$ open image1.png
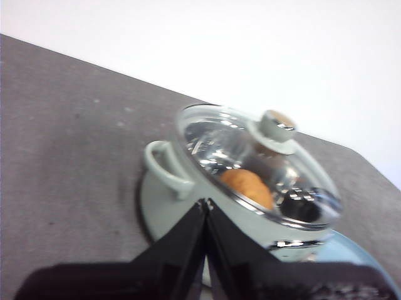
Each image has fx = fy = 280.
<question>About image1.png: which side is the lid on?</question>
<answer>Right</answer>
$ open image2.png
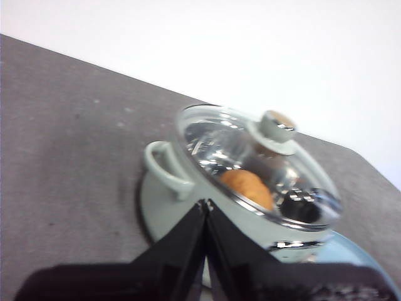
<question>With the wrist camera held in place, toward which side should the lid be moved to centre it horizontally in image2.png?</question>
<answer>Left</answer>
